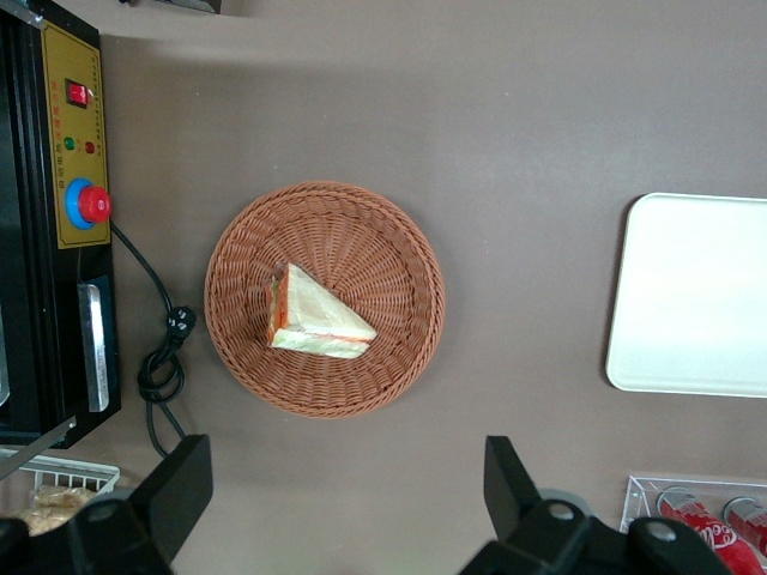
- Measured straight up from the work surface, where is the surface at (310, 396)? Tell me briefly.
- Its height is 3.7 cm.
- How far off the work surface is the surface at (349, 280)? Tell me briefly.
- It's 1.9 cm up.
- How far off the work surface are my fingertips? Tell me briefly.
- I'd estimate 45.5 cm.
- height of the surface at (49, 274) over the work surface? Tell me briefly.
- Its height is 12.0 cm.
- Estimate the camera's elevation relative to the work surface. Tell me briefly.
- The camera is at 60.6 cm.
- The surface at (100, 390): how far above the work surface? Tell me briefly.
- It's 10.3 cm up.
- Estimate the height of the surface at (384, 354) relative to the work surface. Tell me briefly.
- Its height is 1.6 cm.
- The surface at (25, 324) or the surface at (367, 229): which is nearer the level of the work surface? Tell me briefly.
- The surface at (367, 229) is lower.
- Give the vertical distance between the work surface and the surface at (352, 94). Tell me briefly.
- Its height is 0.0 cm.
